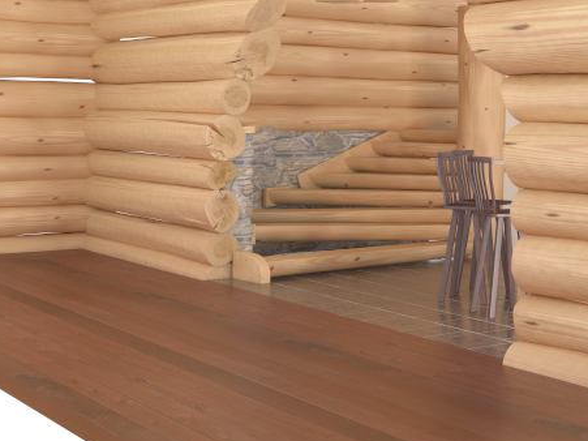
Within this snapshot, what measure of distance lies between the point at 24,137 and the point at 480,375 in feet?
25.4

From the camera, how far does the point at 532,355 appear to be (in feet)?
24.8

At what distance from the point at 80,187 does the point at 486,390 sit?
8.10 m

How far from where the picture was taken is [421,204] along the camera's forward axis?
13270 millimetres

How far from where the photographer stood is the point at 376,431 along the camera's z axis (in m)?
6.22

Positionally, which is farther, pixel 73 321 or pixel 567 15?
pixel 73 321

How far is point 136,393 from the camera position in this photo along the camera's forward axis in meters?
7.12

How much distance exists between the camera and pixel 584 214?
7146 millimetres

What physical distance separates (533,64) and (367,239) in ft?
17.7

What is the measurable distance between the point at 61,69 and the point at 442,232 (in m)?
4.86

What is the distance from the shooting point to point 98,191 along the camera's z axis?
13797 mm

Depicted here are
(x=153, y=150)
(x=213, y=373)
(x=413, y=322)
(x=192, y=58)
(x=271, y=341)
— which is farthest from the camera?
(x=153, y=150)

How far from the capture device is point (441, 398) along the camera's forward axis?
6.87 m

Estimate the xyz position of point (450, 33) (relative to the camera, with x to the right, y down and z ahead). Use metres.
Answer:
(1.97, -2.37, 14.44)

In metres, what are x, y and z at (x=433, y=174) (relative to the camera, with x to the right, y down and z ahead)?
(1.63, -0.54, 13.52)

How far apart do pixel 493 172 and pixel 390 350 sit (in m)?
5.35

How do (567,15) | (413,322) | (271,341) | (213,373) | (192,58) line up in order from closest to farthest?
(567,15) < (213,373) < (271,341) < (413,322) < (192,58)

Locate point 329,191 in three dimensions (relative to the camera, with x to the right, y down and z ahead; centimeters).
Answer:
(40, -33, 1320)

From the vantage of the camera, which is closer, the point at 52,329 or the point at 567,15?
the point at 567,15

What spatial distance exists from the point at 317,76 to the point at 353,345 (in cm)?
575

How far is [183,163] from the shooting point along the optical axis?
39.4ft

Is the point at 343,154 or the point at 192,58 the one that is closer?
the point at 192,58

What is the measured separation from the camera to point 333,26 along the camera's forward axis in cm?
1350
